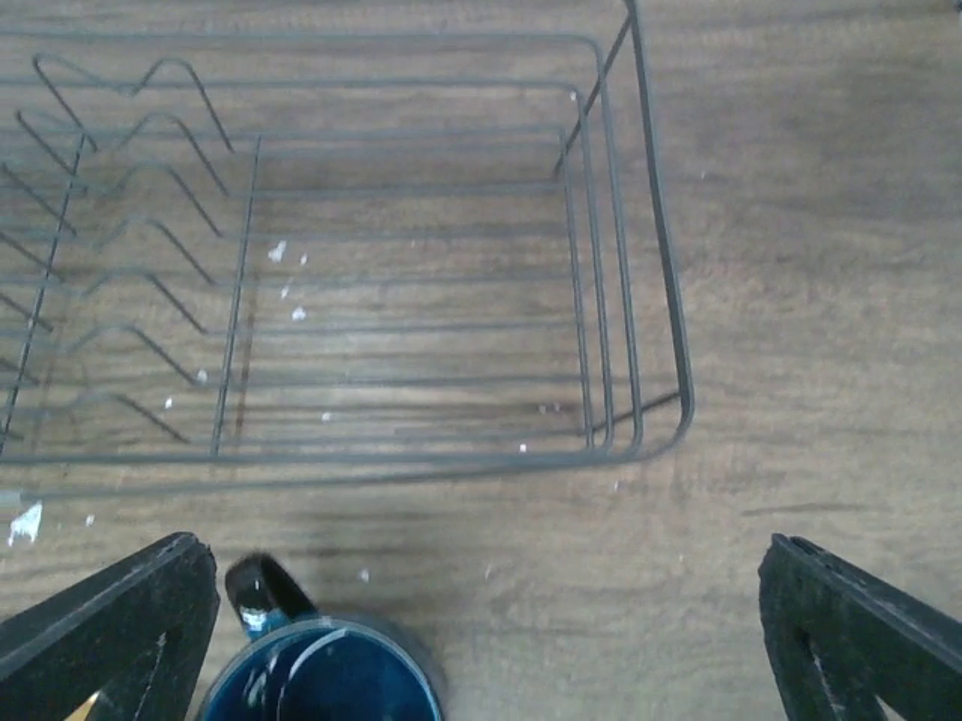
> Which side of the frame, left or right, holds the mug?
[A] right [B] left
[B]
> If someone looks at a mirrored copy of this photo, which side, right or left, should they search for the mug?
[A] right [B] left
[A]
